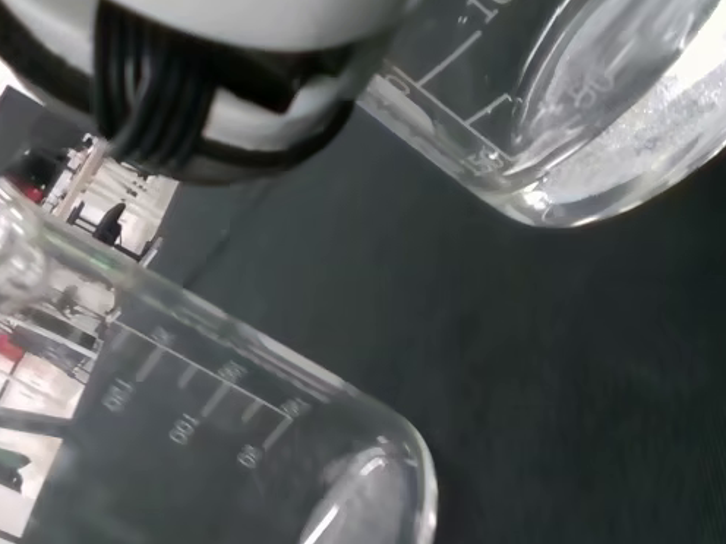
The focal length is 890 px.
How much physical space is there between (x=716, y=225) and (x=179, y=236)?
51.1 cm

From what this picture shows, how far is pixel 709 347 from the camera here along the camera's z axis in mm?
133

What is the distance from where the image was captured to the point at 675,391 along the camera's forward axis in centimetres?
13.4

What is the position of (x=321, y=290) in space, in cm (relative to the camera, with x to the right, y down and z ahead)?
(-1.4, 0.6, 29.3)

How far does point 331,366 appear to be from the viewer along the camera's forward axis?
0.252 meters

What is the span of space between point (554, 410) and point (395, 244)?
0.109 meters

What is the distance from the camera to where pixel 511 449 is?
6.31 inches

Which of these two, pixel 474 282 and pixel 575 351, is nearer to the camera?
pixel 575 351

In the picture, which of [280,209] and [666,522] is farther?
[280,209]

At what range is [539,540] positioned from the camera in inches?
5.61

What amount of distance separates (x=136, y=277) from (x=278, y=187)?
0.256 meters

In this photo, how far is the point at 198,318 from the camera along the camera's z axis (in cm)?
17.9

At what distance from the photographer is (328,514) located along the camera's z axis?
194mm

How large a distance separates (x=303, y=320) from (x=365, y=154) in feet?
0.245

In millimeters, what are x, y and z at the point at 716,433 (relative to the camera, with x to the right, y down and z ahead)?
(47, 22, 124)

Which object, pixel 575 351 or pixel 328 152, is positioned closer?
pixel 575 351

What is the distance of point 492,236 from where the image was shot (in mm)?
209

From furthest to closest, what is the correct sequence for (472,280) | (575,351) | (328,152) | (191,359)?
(328,152), (472,280), (191,359), (575,351)

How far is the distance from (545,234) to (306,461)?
0.230 feet

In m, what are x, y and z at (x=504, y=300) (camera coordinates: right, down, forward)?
(0.030, 0.006, 0.189)

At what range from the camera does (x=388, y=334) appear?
229mm

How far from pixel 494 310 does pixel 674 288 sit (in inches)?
1.97

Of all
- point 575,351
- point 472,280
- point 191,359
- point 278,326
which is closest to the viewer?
point 575,351
